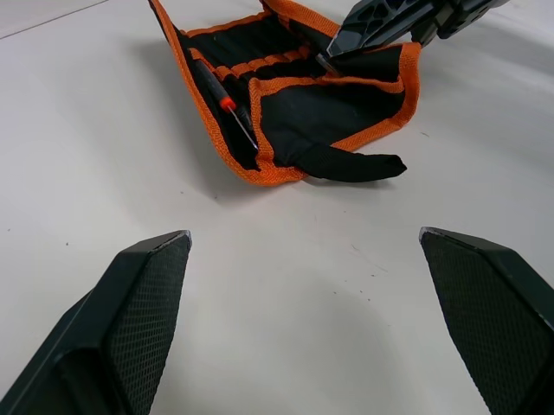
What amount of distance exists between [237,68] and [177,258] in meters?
0.166

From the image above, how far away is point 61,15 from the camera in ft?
1.008

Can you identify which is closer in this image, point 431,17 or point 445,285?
point 445,285

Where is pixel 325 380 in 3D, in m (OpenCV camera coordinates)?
(0.017, 0.063, 0.121)

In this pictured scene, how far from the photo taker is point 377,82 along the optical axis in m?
0.215

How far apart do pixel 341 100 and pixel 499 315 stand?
0.177 meters

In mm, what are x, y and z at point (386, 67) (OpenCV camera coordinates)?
(67, -85, 206)

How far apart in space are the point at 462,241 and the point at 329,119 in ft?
0.457

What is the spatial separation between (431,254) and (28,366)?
96 millimetres

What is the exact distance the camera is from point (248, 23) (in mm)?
263

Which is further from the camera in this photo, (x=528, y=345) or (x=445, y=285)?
(x=445, y=285)

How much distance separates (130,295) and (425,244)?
8.1 centimetres

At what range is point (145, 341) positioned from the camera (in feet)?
0.226

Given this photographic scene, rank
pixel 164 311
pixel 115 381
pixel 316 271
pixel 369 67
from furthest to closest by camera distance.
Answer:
1. pixel 369 67
2. pixel 316 271
3. pixel 164 311
4. pixel 115 381

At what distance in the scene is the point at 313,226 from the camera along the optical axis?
0.177 metres

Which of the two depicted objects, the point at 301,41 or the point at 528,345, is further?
the point at 301,41

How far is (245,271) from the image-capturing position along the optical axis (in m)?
0.157

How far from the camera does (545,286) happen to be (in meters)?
0.064

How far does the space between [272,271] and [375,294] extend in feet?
0.154

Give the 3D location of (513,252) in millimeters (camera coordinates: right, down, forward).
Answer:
(52, 10, 73)

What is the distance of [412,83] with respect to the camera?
0.684 feet

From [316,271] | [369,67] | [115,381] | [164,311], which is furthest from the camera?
[369,67]

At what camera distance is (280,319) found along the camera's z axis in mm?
142
